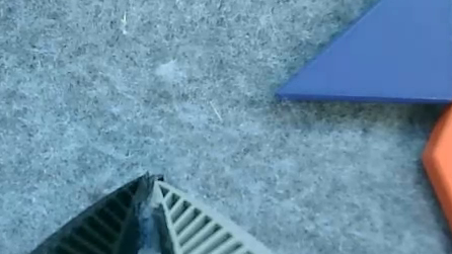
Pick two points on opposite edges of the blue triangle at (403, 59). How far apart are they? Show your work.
Actual size ≈ 3.2 cm
Endpoints: (363, 14), (442, 102)
Size in pixels = √((442 − 363)² + (102 − 14)²) = 118 px
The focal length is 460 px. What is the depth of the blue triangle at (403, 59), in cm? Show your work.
Depth = focal length × actual size / size in pixels = 460 × 3.2 / 118 = 12.5 cm
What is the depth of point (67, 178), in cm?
14.5
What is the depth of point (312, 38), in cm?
14.0
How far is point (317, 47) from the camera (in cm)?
13.9
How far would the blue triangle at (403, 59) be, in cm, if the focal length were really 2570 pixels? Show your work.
Depth = focal length × actual size / size in pixels = 2570 × 3.2 / 118 = 69.7 cm
